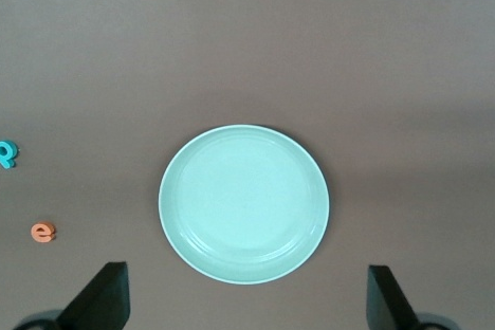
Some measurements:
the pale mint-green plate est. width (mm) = 198
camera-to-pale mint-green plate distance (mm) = 496
